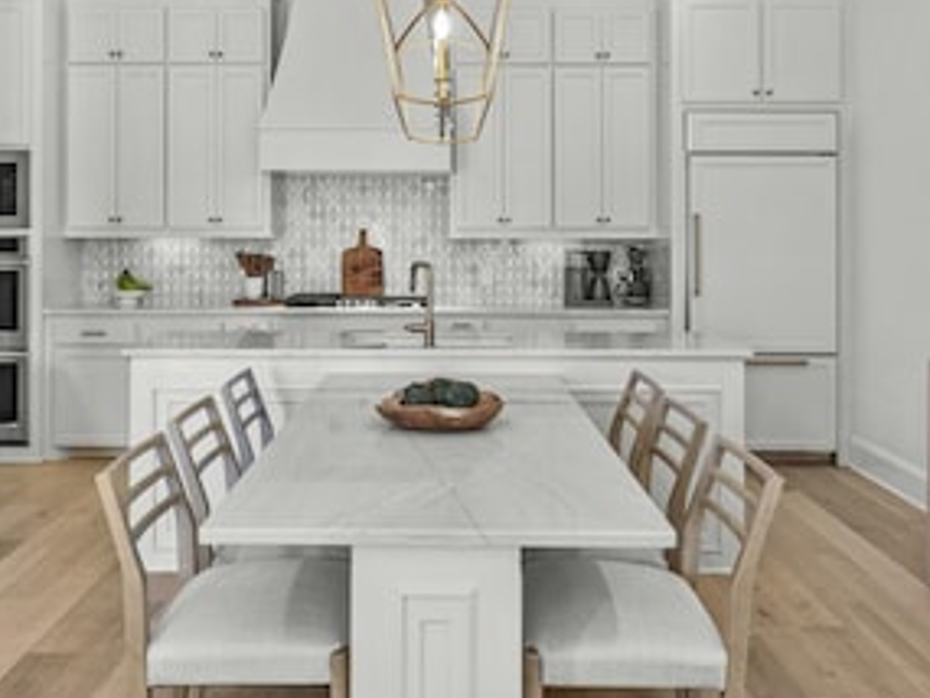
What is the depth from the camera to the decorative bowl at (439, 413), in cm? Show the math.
Opposite edges: (380, 416), (503, 410)
Actual size across the view ≈ 32.3 cm
Size in pixels = √((503 − 380)² + (416 − 410)²) = 123 px
Focal length ≈ 1100 px
Depth = focal length × actual size / size in pixels = 1100 × 32.3 / 123 = 288.9 cm
